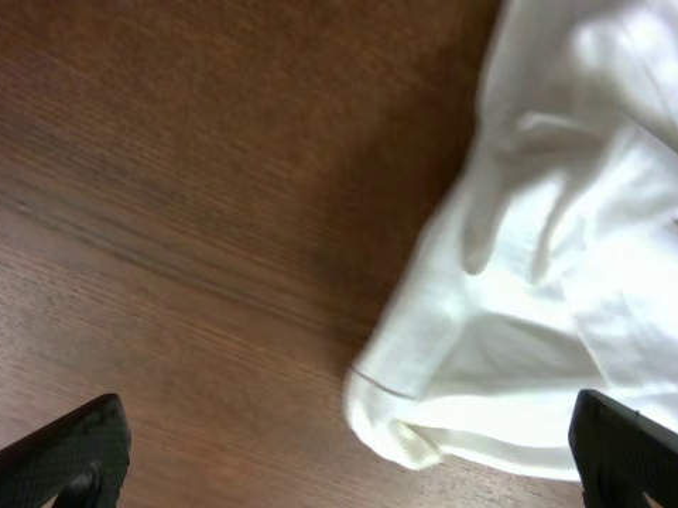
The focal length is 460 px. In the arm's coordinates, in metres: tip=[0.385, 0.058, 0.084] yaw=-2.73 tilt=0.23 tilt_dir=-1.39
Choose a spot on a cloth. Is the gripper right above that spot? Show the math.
Cloth: at (603, 277)
Where the gripper would land: (339, 283)
Error right in the picture ≈ 0.098 m
Error up in the picture ≈ 0.009 m
Picture right, in the arm's axes = (cos(yaw), sin(yaw)) = (cos(-2.73), sin(-2.73)) = (-0.916, -0.400)
Picture up, in the arm's axes = (-sin(yaw), cos(yaw)) = (0.400, -0.916)
Move = error right × picture right + error up × picture up = 0.098 × (-0.916, -0.400) + 0.009 × (0.400, -0.916) = (-0.086, -0.047) m
Target = tip + move = (0.385, 0.058) + (-0.086, -0.047) = (0.299, 0.011) m
Length of the move = √((-0.086)² + (-0.047)²) = 0.098 m
Lined up (within 0.02 m)? 0.098 ≥ 0.02, so no
